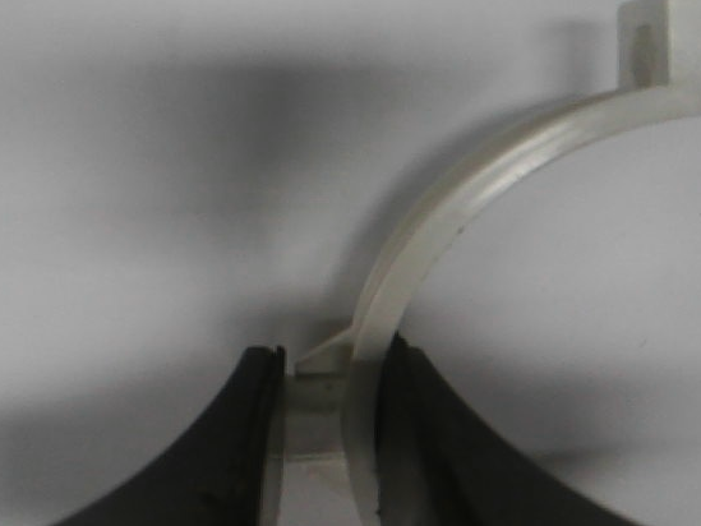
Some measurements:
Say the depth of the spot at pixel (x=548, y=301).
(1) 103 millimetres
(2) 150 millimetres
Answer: 2
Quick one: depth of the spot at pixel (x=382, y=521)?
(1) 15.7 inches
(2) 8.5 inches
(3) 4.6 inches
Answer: 3
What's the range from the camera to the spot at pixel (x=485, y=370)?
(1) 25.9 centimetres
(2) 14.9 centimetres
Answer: 2
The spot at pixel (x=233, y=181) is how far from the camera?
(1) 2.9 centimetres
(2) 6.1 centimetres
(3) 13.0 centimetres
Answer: 3
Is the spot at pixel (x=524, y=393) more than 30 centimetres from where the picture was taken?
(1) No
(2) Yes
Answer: 1
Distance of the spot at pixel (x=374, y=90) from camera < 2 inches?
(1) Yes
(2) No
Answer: 2
